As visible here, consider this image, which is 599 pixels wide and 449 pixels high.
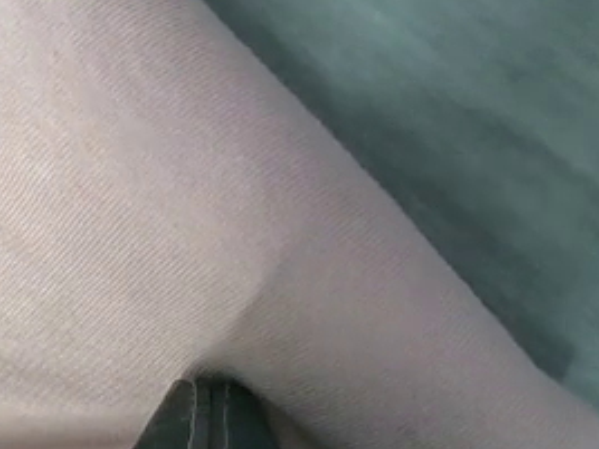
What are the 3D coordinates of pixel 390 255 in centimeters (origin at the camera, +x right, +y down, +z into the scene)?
(1.4, 0.5, 13.8)

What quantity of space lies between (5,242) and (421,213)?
2.75 inches

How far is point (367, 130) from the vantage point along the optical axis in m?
0.141

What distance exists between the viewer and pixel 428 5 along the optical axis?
136 millimetres

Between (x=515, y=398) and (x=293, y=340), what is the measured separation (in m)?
0.035

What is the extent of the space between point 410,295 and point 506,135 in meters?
0.028

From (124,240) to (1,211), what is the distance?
2.3 centimetres

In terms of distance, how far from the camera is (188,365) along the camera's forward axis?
0.143 metres

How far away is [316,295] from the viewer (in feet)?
0.453

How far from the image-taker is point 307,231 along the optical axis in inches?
5.43

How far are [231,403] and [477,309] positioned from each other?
0.042 metres

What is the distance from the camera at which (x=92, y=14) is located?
14.1 centimetres

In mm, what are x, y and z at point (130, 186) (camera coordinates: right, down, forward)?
(-27, -6, 141)

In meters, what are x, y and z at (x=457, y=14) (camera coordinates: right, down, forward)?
(0.023, -0.031, 0.135)

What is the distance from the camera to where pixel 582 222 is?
137mm

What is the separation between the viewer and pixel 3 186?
0.146 metres

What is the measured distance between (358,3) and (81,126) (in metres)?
0.048

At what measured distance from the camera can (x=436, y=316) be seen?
0.451 feet
